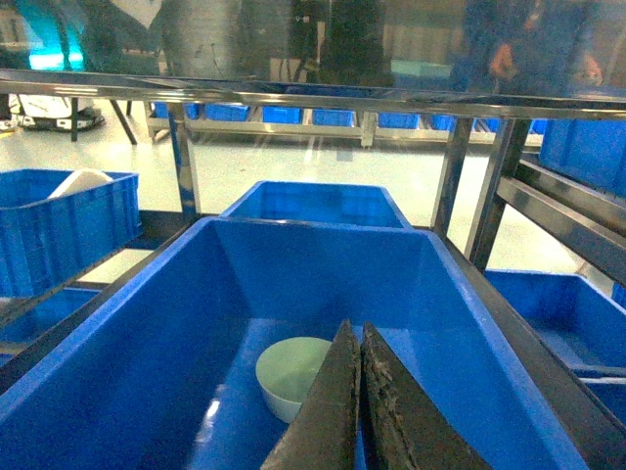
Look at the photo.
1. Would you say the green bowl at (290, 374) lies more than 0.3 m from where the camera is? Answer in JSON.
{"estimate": true}
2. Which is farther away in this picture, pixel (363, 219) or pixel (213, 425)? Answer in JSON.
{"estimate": "pixel (363, 219)"}
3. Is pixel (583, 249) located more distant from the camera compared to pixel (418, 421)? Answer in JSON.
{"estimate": true}
